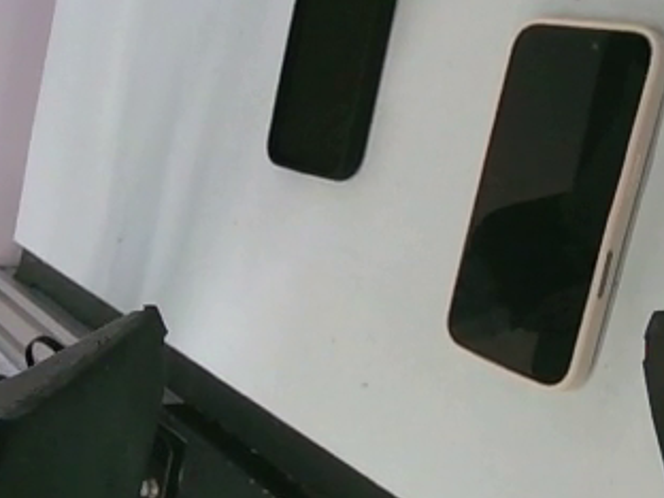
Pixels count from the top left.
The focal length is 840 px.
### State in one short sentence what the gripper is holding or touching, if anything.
The gripper doesn't appear to be holding or touching anything.

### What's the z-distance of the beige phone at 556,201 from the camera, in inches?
roughly 13 inches

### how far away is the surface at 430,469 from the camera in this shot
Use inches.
roughly 16 inches

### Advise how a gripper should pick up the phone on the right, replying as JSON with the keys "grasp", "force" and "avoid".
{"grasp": "hold it by its two long side edges", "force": "gentle but firm", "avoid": "pressing on the screen or squeezing the side buttons"}

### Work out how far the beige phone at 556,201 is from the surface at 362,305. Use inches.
roughly 5 inches

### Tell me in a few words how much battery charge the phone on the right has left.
Can't tell from the photo.

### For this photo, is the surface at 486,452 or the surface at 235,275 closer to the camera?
the surface at 486,452

